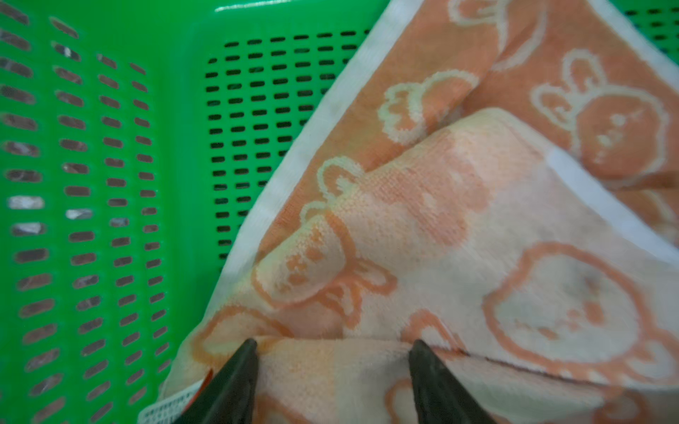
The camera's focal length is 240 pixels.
how far away is the point at column 395, row 153 from the camera in this shot
A) 9.5 centimetres B) 6.3 centimetres C) 14.4 centimetres
Answer: A
In terms of depth, which comes first from the camera: the point at column 167, row 161 or the point at column 431, row 366?
A) the point at column 167, row 161 B) the point at column 431, row 366
Answer: B
Please report the distance between the lens and the point at column 221, row 98.
A) 6.0 centimetres B) 11.8 centimetres
Answer: B
Estimate depth: the point at column 528, row 237.
A) 8.3 centimetres B) 2.8 centimetres C) 4.8 centimetres
Answer: A
